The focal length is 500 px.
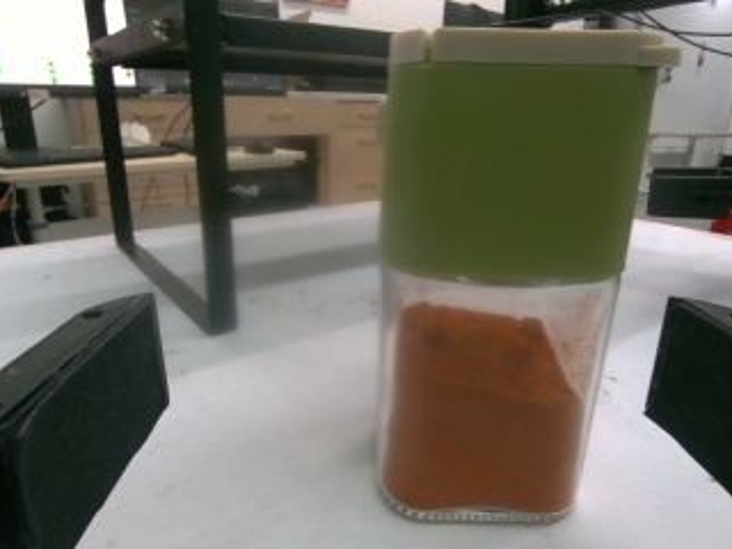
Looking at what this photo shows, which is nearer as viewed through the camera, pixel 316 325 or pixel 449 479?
pixel 449 479

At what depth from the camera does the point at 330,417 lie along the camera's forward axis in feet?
0.612

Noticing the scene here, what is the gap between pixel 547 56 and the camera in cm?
9.9

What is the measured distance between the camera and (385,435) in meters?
0.142

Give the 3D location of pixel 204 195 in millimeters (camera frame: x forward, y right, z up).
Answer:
(224, -73, 36)

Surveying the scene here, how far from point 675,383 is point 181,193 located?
2.095 m

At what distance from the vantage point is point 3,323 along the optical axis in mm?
257

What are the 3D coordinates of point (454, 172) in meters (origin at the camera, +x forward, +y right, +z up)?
(0.107, 0.019, 0.022)

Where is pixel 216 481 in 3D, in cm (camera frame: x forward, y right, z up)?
(15.3, -4.7, -6.5)

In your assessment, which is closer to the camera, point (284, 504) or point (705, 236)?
point (284, 504)

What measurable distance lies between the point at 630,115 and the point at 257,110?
8.423 ft

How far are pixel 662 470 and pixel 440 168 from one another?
0.133m

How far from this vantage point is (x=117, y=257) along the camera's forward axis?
0.371m

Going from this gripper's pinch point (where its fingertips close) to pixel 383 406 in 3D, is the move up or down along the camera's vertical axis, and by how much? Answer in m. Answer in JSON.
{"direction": "down", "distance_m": 0.030}

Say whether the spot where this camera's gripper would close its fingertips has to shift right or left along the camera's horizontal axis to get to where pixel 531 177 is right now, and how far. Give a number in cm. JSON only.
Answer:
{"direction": "right", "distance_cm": 2.8}

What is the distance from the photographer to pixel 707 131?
15.756ft

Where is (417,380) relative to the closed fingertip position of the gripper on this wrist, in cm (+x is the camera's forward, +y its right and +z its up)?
(1.3, 0.6, -1.9)

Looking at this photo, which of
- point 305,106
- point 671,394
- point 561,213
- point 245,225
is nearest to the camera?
point 671,394

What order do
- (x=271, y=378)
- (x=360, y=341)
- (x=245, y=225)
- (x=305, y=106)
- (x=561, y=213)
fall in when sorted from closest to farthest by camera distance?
1. (x=561, y=213)
2. (x=271, y=378)
3. (x=360, y=341)
4. (x=245, y=225)
5. (x=305, y=106)

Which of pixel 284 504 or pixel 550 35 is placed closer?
pixel 550 35

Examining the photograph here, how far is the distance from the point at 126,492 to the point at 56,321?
0.153m

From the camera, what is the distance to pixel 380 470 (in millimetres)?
148

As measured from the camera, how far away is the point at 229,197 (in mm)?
232

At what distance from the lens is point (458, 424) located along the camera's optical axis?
5.06 inches

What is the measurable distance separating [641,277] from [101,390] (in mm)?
365

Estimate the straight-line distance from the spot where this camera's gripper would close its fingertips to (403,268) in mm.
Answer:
10

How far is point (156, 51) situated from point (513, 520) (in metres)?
0.266
